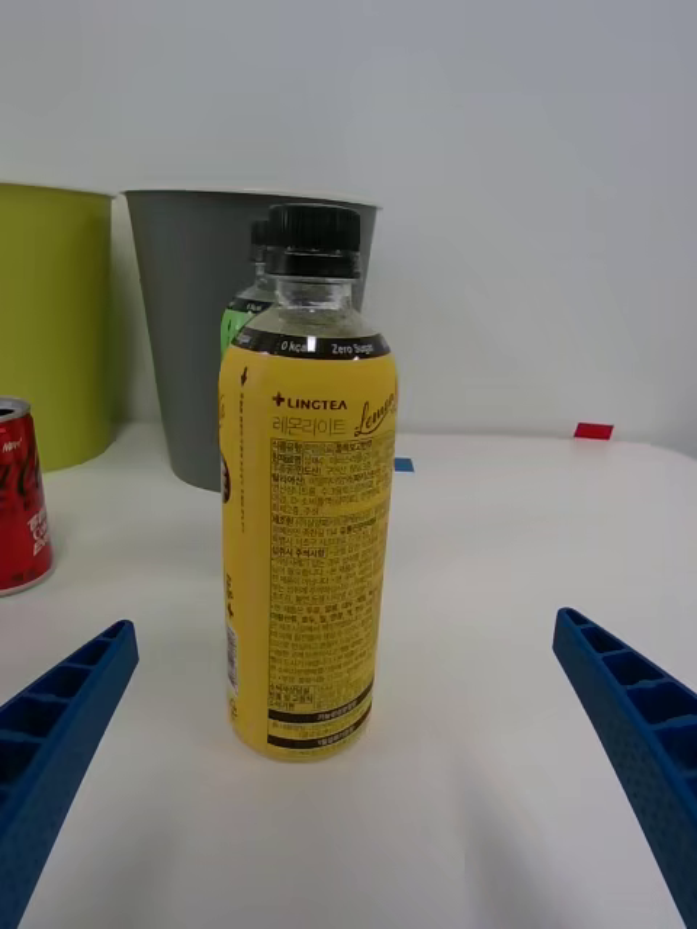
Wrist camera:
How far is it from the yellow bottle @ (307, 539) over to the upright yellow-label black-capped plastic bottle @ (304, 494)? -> about 0.017 m
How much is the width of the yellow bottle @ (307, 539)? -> about 0.059 m
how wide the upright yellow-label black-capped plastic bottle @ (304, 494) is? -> about 0.059 m
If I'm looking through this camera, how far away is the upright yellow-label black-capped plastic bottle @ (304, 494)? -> about 0.184 m
